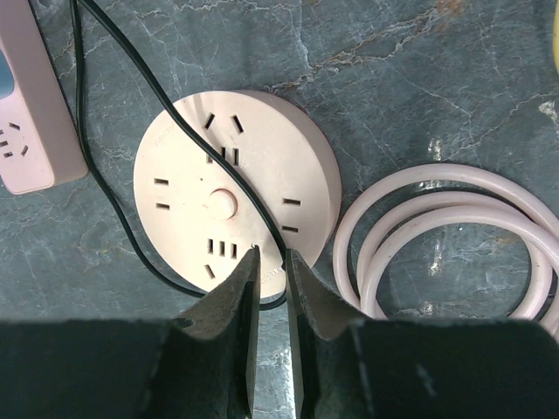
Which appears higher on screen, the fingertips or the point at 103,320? the fingertips
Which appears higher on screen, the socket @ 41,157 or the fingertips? the socket @ 41,157
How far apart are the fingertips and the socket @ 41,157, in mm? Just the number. 144
